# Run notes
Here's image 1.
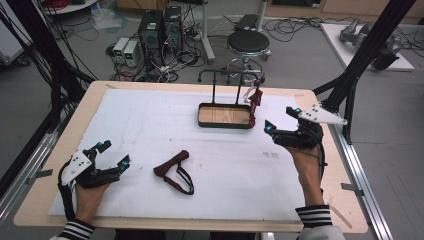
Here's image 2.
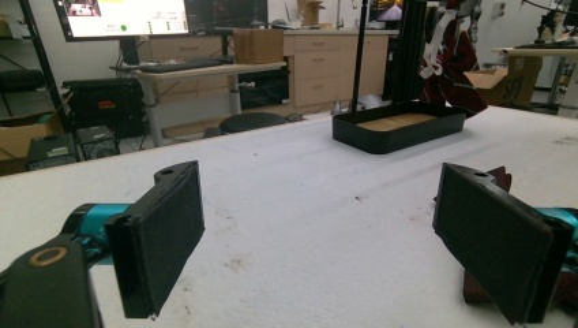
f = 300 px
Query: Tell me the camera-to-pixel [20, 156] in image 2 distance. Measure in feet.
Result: 5.8
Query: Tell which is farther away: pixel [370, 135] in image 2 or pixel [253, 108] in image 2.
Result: pixel [253, 108] in image 2
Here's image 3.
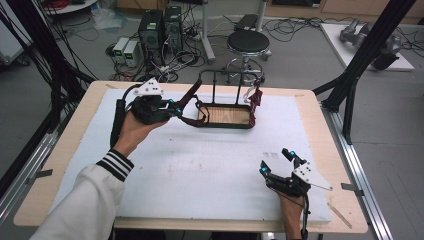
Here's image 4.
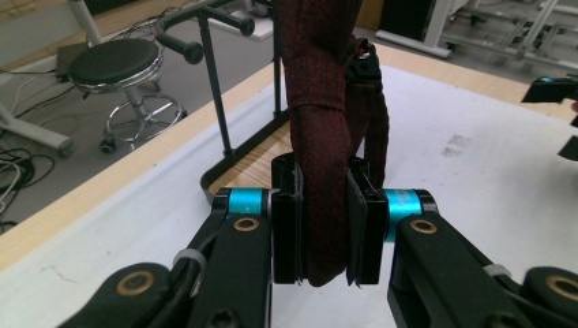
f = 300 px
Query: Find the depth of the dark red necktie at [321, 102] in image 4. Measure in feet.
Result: 0.3
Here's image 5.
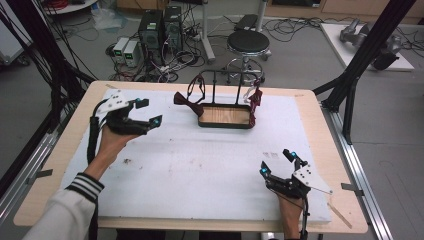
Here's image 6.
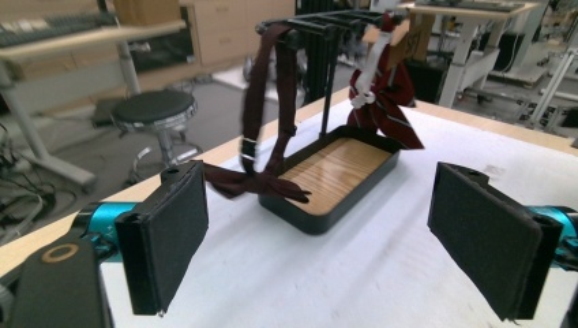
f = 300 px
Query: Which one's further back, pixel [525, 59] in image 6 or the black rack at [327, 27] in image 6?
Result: pixel [525, 59] in image 6
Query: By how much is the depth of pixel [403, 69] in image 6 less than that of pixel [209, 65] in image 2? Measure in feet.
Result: 4.0
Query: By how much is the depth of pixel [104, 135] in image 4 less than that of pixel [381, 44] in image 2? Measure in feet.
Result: 6.0
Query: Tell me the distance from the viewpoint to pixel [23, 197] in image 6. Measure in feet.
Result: 4.2
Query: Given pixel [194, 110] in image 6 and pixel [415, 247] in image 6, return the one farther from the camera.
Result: pixel [194, 110] in image 6
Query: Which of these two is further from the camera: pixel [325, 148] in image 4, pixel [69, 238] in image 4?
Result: pixel [69, 238] in image 4
